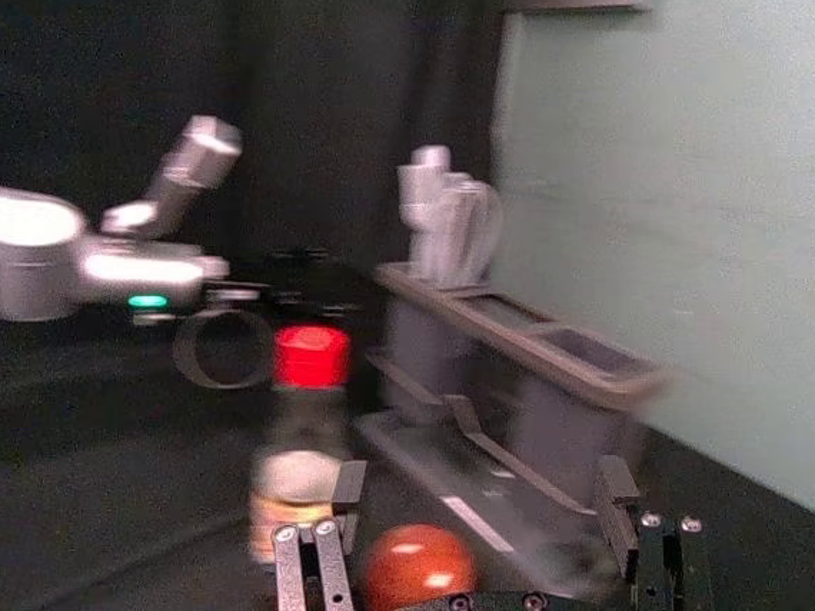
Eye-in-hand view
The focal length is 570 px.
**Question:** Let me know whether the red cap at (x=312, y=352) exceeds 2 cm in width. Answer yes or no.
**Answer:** yes

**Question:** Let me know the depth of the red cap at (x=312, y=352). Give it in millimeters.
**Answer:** Its depth is about 277 mm.

